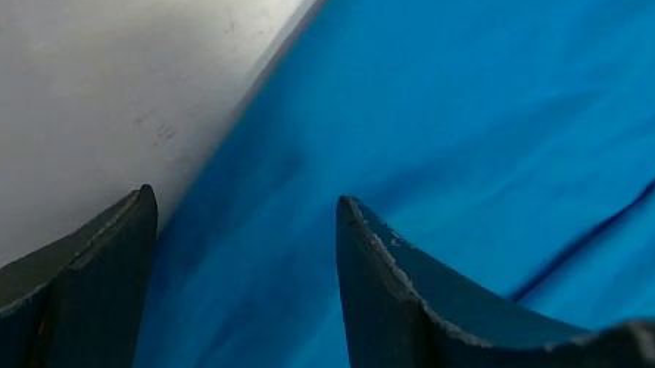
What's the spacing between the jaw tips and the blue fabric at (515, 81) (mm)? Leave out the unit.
125

